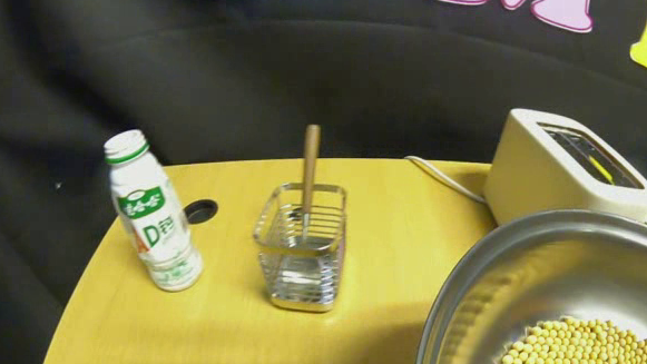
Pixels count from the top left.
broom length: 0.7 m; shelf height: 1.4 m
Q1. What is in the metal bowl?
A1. Small round yellow beans are in the metal bowl.

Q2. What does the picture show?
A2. A wooden table holds a white and green bottle, a wire basket with a wooden-handled utensil, a cream appliance and a metal bowl of yellow beans, in front of a dark cloth.

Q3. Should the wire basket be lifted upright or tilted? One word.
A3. Upright

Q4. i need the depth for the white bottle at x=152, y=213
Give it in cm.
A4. 32cm

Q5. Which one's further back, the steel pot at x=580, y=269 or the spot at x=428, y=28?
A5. the spot at x=428, y=28

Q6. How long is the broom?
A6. The broom is 0.7 m long.

